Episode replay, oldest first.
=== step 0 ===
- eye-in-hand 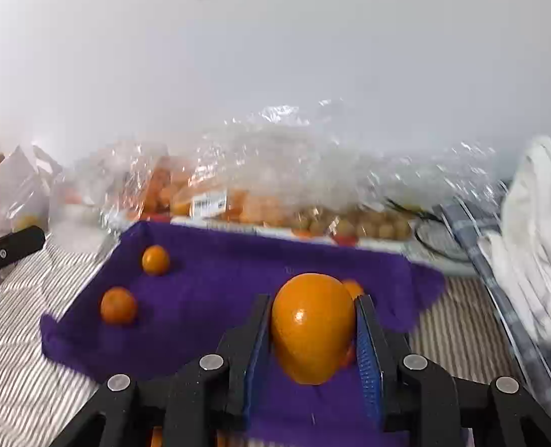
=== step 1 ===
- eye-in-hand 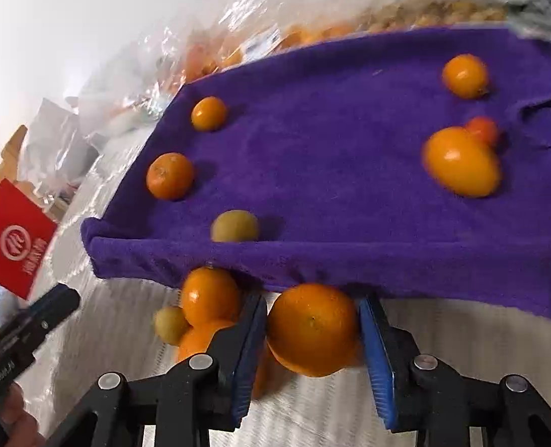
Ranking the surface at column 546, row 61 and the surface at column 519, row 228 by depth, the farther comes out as the surface at column 546, row 61.
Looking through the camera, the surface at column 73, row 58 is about 19.1 inches away.
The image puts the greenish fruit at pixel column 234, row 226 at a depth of 6.8 inches.
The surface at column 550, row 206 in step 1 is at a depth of 4.3 inches.
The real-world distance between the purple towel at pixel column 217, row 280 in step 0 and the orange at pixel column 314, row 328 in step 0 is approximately 10.3 inches.
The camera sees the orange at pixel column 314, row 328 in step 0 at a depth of 3.8 inches.
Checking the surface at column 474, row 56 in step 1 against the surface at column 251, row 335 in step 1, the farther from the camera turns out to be the surface at column 474, row 56 in step 1.
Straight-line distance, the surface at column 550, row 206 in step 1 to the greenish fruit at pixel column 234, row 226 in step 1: 6.7 inches.
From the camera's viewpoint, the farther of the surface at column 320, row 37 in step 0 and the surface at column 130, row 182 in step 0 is the surface at column 130, row 182 in step 0.
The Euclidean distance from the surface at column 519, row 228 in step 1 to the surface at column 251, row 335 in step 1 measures 5.1 inches.
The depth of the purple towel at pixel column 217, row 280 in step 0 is 13.5 inches.
